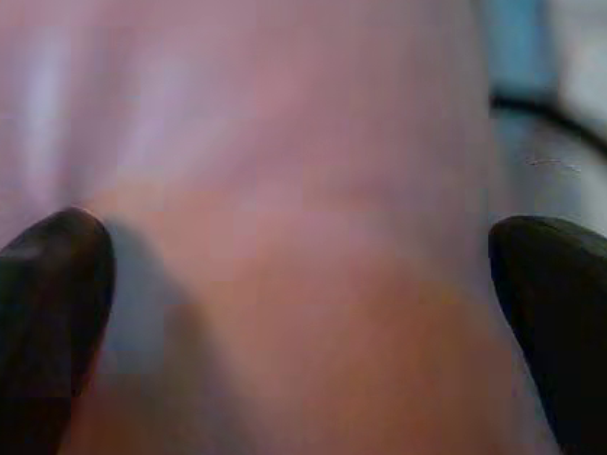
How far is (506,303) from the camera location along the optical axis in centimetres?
9.8

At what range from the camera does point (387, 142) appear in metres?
0.100

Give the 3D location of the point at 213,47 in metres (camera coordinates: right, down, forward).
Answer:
(-0.016, -0.032, 0.102)

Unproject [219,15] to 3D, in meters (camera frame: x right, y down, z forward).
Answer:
(-0.015, -0.038, 0.103)

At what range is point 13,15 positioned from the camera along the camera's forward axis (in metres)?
0.105

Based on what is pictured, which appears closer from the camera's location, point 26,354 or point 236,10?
point 26,354

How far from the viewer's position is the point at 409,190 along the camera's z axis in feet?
0.324

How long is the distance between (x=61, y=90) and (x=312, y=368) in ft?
0.215

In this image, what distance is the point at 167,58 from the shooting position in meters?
0.103

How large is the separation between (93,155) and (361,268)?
0.052m

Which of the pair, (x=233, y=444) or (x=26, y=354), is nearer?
(x=26, y=354)

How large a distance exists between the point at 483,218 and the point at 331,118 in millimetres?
32

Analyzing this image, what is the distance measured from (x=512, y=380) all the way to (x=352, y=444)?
0.027 m

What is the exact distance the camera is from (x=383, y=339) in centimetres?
9.0

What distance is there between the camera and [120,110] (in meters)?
0.103

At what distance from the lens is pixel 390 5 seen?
107 millimetres

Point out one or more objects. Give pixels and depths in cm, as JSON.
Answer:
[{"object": "pink cloth", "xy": [273, 100], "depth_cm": 10.0}]
